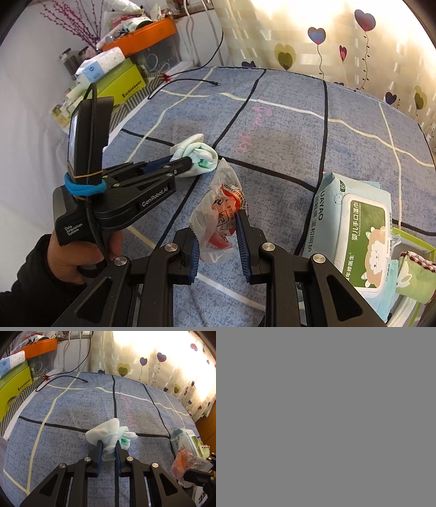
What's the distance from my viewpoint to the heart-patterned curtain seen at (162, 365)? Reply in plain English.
The camera is 34.4 cm from the heart-patterned curtain seen at (162, 365).
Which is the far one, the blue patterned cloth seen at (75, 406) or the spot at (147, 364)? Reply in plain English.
The spot at (147, 364) is more distant.
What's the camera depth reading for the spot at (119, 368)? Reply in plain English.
I'd say 35.5 cm.
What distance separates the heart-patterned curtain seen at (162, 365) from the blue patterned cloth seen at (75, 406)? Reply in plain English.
I'd say 55.3 cm.
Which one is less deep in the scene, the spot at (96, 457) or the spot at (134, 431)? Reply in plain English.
It looks like the spot at (96, 457) is nearer.
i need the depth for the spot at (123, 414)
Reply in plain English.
About 20.8 cm.
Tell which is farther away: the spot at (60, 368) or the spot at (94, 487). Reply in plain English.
The spot at (60, 368) is further away.
